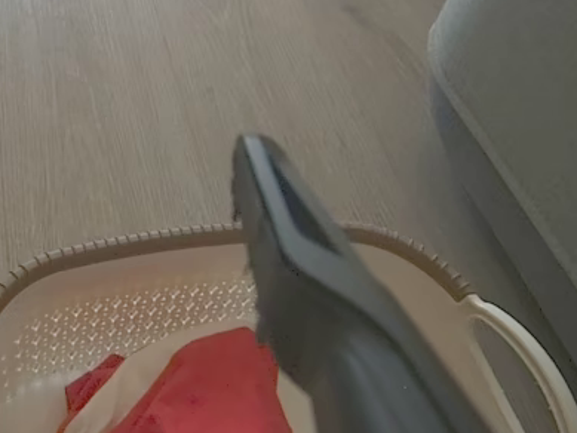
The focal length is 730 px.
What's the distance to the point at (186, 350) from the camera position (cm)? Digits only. 44
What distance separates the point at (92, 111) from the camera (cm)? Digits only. 66
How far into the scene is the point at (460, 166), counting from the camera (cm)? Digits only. 66
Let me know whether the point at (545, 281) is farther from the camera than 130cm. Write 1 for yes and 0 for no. 0
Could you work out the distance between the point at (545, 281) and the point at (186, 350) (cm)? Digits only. 29
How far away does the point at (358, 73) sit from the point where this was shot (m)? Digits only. 0.80
